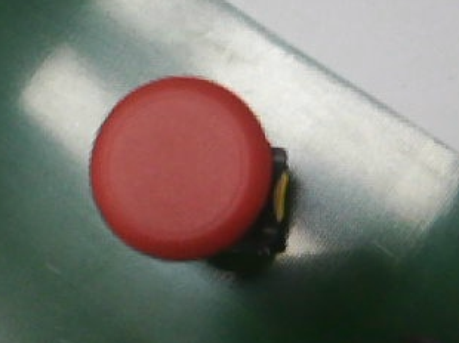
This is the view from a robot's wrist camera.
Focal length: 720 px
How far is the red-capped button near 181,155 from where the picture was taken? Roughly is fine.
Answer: 12 cm.
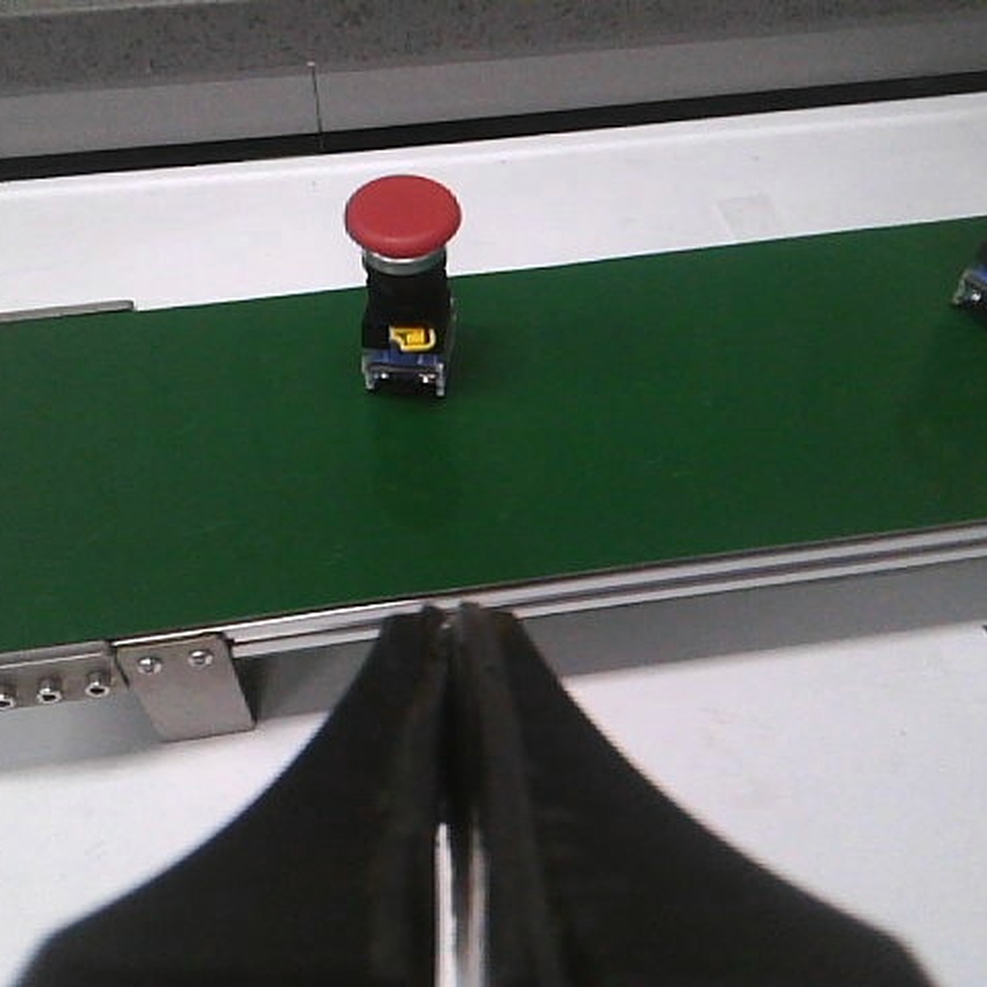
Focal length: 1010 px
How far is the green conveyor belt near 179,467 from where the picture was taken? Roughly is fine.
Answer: 36 cm.
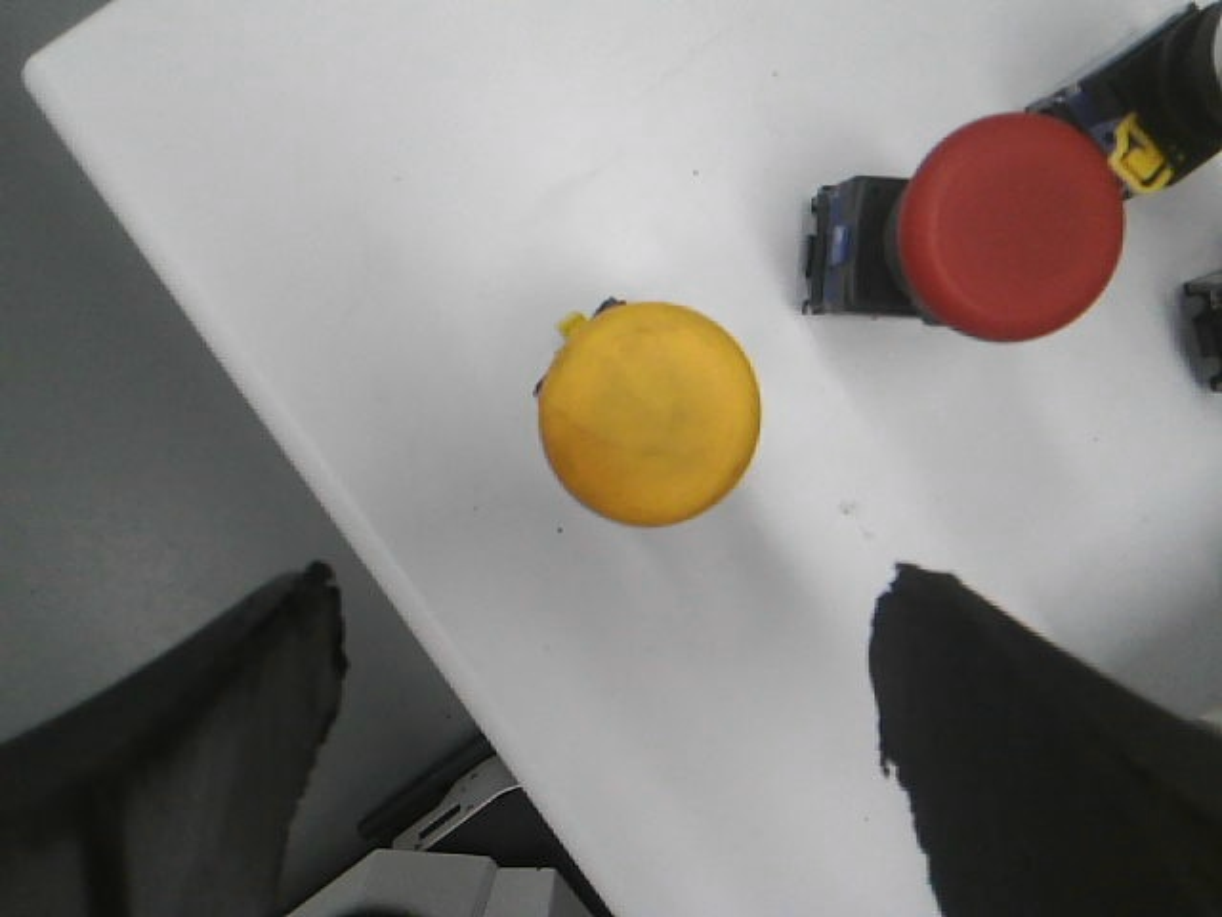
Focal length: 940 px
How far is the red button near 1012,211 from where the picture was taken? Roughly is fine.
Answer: 16 cm.
